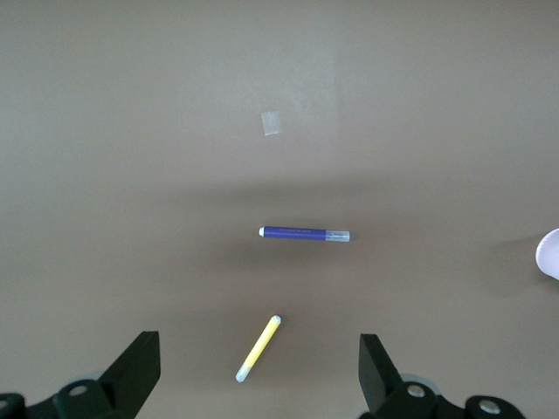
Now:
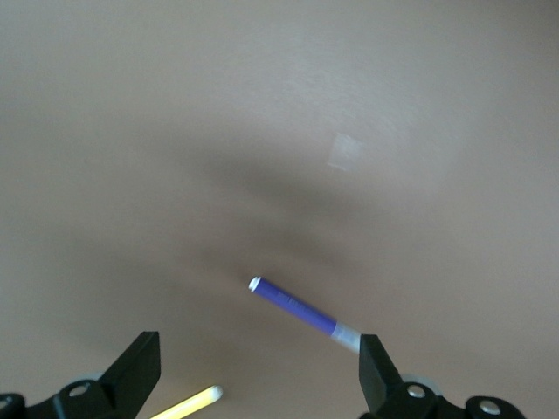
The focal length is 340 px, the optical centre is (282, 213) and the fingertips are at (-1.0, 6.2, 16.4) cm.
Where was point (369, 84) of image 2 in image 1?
[263, 75]
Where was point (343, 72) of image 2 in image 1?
[245, 77]
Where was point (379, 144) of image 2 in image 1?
[288, 107]
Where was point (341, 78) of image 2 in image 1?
[245, 81]
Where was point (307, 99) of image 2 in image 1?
[233, 103]
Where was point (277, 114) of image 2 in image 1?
[220, 122]
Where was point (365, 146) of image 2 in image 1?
[281, 112]
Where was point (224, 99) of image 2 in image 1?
[186, 130]
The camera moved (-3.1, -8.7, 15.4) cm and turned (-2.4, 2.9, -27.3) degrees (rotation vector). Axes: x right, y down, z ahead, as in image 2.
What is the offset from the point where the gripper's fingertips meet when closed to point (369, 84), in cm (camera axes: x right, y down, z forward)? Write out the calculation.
Same point in image 1: (263, 75)
Lens distortion: small
Corrected for the turn = (263, 75) rotated by (2.4, -2.9, 27.3) degrees = (316, 62)
Parallax in x = 316 - 369 = -53 px
Pixels from centre = 316 - 282 = 34 px
Depth = (focal length × move right - pixels from centre × move ahead) / parallax = (340 × (-3.1) - 34 × 15.4) / (-53) = (-1054 - 523.6) / (-53) = -1577.6 / (-53) = 29.8 cm
Right of the camera = (x - centre x) × depth / focal length = (369 - 282) × 29.8 / 340 = 7.6 cm
Down from the camera = (y - centre y) × depth / focal length = (84 - 213) × 29.8 / 340 = -11.3 cm
Offset = (right, down, depth) - fingertips = (7.6, -11.3, 29.8) - (-1.0, 6.2, 16.4) = (8.6, -17.5, 13.4) cm
Between the fingers? no
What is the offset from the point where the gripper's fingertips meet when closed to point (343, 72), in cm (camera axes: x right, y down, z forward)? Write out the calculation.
Same point in image 1: (245, 77)
Lens distortion: small
Corrected for the turn = (245, 77) rotated by (2.4, -2.9, 27.3) degrees = (299, 54)
Parallax in x = 299 - 343 = -44 px
Pixels from centre = 299 - 282 = 17 px
Depth = (focal length × move right - pixels from centre × move ahead) / parallax = (340 × (-3.1) - 17 × 15.4) / (-44) = (-1054 - 261.8) / (-44) = -1315.8 / (-44) = 29.9 cm
Right of the camera = (x - centre x) × depth / focal length = (343 - 282) × 29.9 / 340 = 5.4 cm
Down from the camera = (y - centre y) × depth / focal length = (72 - 213) × 29.9 / 340 = -12.4 cm
Offset = (right, down, depth) - fingertips = (5.4, -12.4, 29.9) - (-1.0, 6.2, 16.4) = (6.4, -18.6, 13.5) cm
Between the fingers? no
